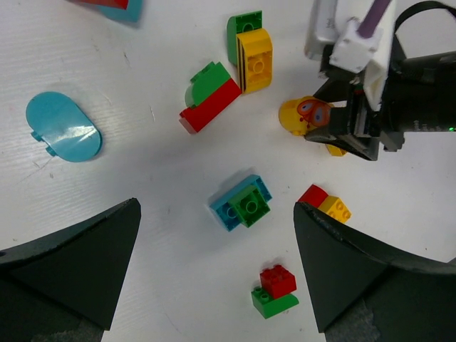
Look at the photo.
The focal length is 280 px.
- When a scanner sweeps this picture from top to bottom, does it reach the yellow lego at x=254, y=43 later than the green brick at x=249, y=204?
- no
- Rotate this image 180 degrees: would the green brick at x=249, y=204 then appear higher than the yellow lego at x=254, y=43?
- yes
